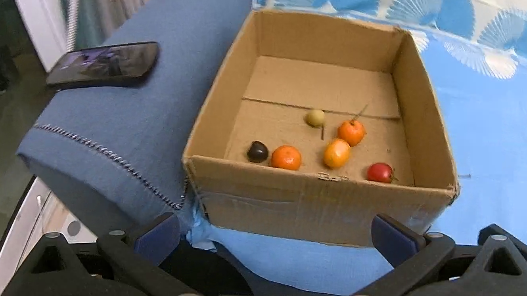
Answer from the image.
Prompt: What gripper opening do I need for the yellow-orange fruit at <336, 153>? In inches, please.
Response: ~1.4 inches

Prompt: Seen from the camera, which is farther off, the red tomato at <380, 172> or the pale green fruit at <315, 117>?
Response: the pale green fruit

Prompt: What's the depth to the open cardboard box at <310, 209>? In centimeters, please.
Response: ~29.8 centimeters

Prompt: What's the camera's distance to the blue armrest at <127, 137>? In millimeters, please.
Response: ~277 millimeters

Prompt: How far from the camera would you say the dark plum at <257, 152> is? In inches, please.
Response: ~14.9 inches

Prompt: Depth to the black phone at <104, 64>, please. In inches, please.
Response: ~12.2 inches

